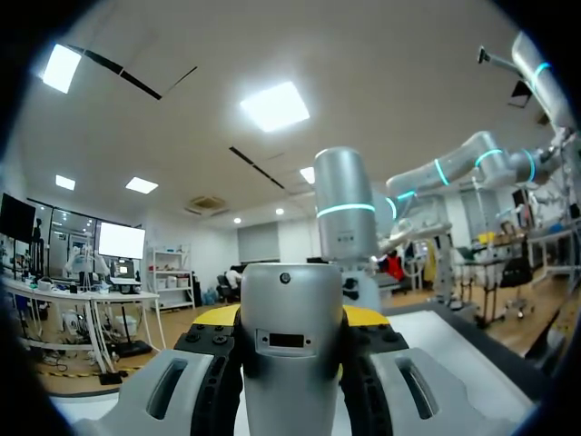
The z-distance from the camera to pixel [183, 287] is 399.9cm.
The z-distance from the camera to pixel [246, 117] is 195.3cm.
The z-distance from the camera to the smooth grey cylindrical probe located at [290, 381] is 6.3cm.
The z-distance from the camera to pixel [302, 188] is 407.3cm.
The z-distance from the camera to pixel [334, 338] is 7.3cm.
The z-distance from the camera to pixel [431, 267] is 329.6cm.
